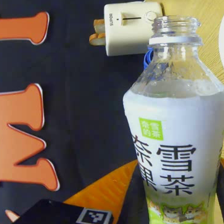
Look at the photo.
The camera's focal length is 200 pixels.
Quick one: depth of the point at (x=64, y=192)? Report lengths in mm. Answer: about 570mm
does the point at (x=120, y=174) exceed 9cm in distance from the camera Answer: yes
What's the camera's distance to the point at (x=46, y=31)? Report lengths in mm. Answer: about 673mm
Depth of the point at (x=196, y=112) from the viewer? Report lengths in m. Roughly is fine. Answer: about 0.08m
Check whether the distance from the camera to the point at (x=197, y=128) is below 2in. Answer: no
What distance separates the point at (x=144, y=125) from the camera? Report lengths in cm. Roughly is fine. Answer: about 9cm
